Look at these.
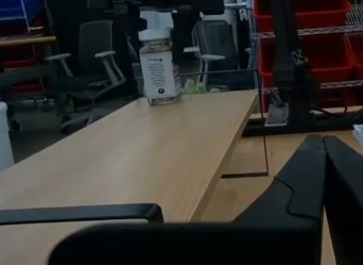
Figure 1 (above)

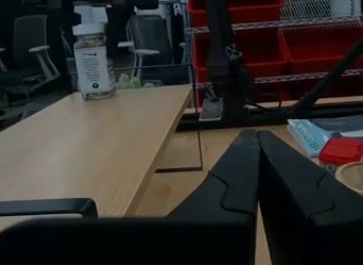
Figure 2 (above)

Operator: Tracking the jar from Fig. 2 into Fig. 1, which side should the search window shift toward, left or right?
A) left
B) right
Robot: B
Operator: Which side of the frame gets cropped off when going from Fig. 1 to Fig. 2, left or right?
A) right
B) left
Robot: B
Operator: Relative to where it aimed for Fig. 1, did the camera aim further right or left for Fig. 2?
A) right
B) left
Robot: A
